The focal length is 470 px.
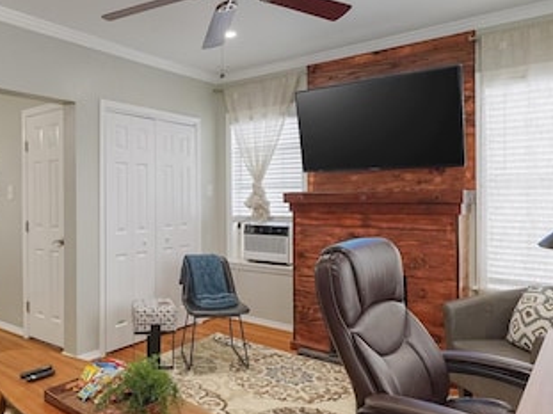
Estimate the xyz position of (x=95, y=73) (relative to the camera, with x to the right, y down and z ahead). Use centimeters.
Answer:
(-151, -110, 365)

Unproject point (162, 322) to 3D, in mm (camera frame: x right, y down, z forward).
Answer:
(-914, 904, 3586)

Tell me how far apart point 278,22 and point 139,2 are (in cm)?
106

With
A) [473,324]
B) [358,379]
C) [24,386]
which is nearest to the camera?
[358,379]

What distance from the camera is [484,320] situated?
129 inches

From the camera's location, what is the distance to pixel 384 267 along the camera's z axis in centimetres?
199

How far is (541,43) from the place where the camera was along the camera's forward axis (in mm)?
3669

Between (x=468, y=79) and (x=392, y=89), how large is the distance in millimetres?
573

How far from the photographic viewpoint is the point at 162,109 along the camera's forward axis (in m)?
4.39

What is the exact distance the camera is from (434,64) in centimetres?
403

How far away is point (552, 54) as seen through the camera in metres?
3.65

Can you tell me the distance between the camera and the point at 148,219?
4.25m

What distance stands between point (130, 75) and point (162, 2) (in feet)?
6.25

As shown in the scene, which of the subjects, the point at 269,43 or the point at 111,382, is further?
the point at 269,43

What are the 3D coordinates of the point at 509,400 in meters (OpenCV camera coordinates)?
(1.11, 0.97, 2.71)

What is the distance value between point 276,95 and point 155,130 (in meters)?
1.25

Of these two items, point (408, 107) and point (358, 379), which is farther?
point (408, 107)

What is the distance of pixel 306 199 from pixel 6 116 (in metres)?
2.99

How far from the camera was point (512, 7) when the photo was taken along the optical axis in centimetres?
371

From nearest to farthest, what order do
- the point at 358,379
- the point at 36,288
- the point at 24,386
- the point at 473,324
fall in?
the point at 358,379
the point at 24,386
the point at 473,324
the point at 36,288

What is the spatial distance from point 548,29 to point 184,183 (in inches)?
121

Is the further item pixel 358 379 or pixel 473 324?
pixel 473 324

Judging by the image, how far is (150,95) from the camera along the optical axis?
13.9ft
